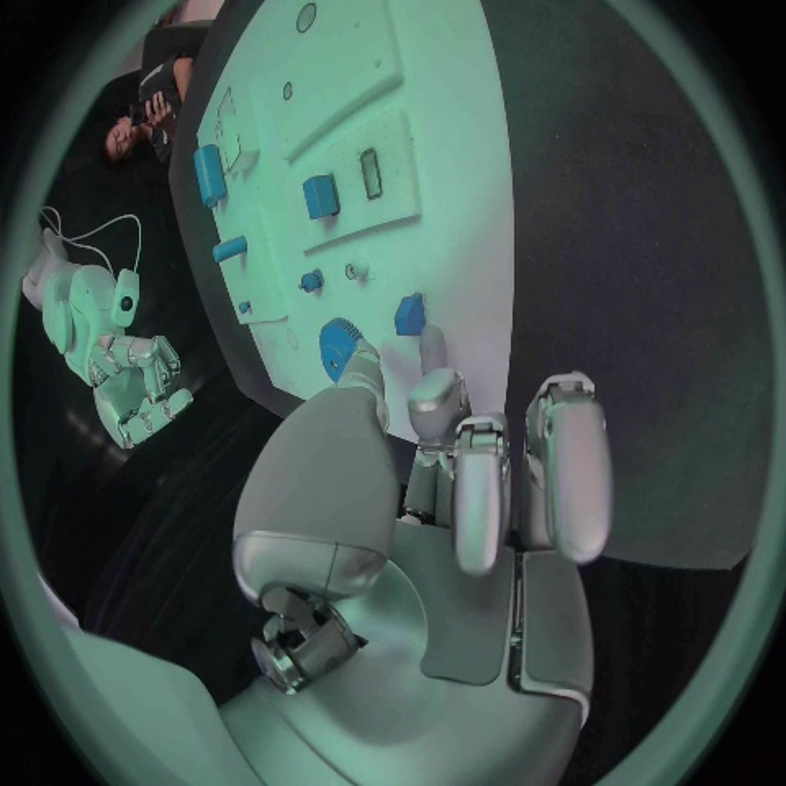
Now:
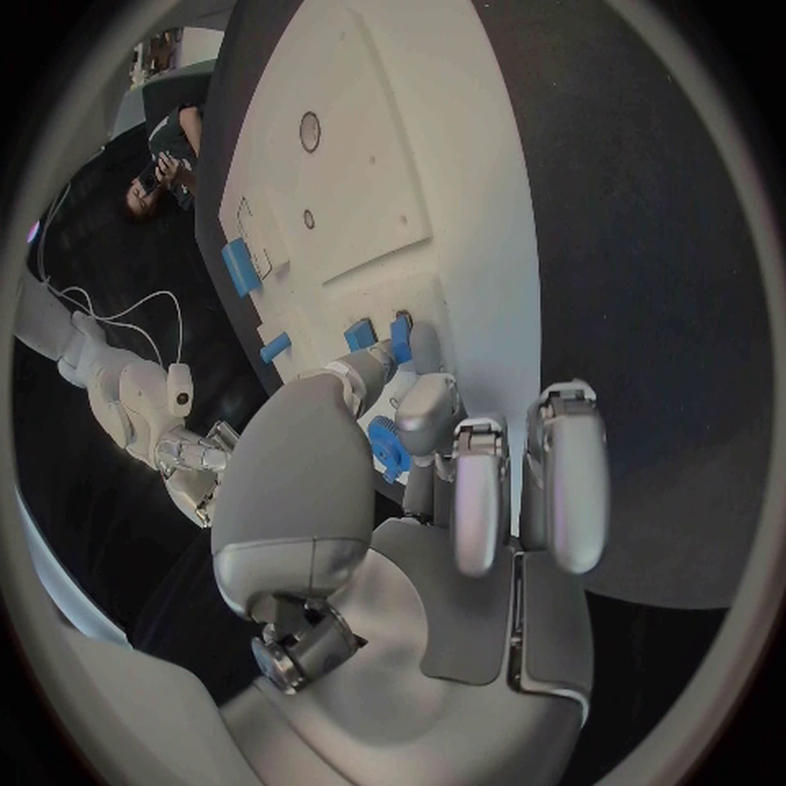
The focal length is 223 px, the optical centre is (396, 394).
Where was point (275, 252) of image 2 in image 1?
[247, 141]
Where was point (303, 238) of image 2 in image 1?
[278, 114]
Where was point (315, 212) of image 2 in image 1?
[294, 82]
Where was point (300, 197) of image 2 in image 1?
[284, 74]
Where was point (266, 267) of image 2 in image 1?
[234, 154]
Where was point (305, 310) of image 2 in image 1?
[267, 203]
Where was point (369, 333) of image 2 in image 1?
[329, 186]
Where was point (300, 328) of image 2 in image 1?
[259, 227]
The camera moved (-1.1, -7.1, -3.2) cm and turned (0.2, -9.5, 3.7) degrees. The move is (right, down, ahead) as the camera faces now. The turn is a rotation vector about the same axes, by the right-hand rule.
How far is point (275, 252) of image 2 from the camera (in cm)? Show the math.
Match in image 1: (247, 141)
Lens distortion: too large to triangulate
Depth ~ 17.9 cm
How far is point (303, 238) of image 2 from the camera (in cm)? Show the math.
Match in image 1: (278, 114)
Lens distortion: too large to triangulate
Depth ~ 15.3 cm
